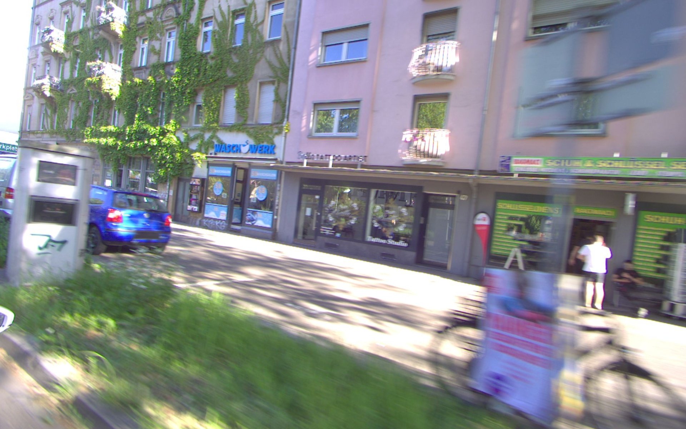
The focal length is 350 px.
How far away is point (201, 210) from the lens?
17932 millimetres

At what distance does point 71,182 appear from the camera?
4.73 meters

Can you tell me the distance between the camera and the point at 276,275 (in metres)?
8.24

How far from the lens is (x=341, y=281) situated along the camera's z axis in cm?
844

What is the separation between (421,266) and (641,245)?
597 cm

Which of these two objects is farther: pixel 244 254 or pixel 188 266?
pixel 244 254

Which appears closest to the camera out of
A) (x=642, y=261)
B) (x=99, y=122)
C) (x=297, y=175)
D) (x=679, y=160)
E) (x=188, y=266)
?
(x=188, y=266)

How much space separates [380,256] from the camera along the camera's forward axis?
511 inches

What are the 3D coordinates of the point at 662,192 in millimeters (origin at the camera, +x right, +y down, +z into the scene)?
(8120, -773, 8994)

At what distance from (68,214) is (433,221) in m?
10.5

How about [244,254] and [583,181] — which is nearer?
[583,181]

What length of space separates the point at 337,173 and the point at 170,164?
1093 cm

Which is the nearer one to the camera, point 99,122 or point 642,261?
point 642,261

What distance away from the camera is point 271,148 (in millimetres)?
15689

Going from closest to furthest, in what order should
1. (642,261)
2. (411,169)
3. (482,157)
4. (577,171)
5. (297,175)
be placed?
(577,171) < (642,261) < (482,157) < (411,169) < (297,175)

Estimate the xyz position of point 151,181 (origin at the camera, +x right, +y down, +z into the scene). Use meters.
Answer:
(-11.76, -2.47, 21.44)

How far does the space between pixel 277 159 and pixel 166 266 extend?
28.6 ft

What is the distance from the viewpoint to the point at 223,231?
16856mm

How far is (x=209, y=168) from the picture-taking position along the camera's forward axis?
1783 cm

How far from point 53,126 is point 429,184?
98.8ft

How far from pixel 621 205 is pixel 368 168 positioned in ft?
25.3

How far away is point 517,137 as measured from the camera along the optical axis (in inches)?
104

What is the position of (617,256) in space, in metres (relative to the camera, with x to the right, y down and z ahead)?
(7.37, 0.85, 9.51)
